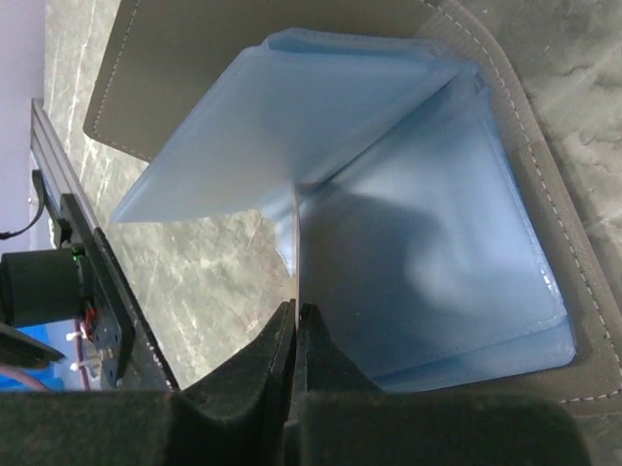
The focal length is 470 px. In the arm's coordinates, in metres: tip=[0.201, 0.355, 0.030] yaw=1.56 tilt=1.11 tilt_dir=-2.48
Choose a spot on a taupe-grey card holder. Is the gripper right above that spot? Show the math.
Taupe-grey card holder: pixel (178, 38)
Going straight down, the gripper lands at: (347, 305)
Offset right in the picture ≈ 0.004 m
Offset up in the picture ≈ 0.076 m
Picture right, in the arm's axes = (cos(yaw), sin(yaw)) = (cos(1.56), sin(1.56)) = (0.011, 1.000)
Picture up, in the arm's axes = (-sin(yaw), cos(yaw)) = (-1.000, 0.011)
Move = offset right × picture right + offset up × picture up = 0.004 × (0.011, 1.000) + 0.076 × (-1.000, 0.011) = (-0.076, 0.005) m
New position = tip + move = (0.201, 0.355) + (-0.076, 0.005) = (0.125, 0.360) m
Length of the move = √((-0.076)² + 0.005²) = 0.076 m
Lined up (within 0.02 m)? 0.076 ≥ 0.02, so no
